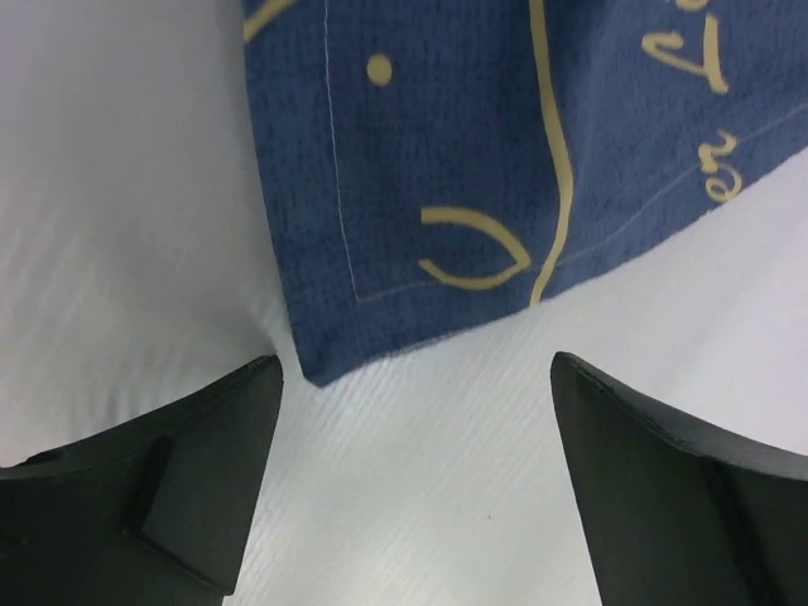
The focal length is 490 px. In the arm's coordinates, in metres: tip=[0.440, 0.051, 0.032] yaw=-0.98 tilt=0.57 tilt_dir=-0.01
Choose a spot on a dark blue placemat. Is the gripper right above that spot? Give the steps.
Dark blue placemat: pixel (442, 164)
Going straight down, the gripper lands at: (403, 352)
Error right in the image ≈ 0.010 m
Error up in the image ≈ 0.058 m
Image right, in the arm's axes = (cos(yaw), sin(yaw)) = (cos(-0.98), sin(-0.98)) = (0.557, -0.830)
Image up, in the arm's axes = (-sin(yaw), cos(yaw)) = (0.830, 0.557)
Move = error right · image right + error up · image up = 0.010 · (0.557, -0.830) + 0.058 · (0.830, 0.557) = (0.054, 0.024) m
Target = tip + move = (0.440, 0.051) + (0.054, 0.024) = (0.494, 0.075) m
Distance to move = √(0.054² + 0.024²) = 0.059 m
Lined up (within 0.02 m)? 0.059 ≥ 0.02, so no
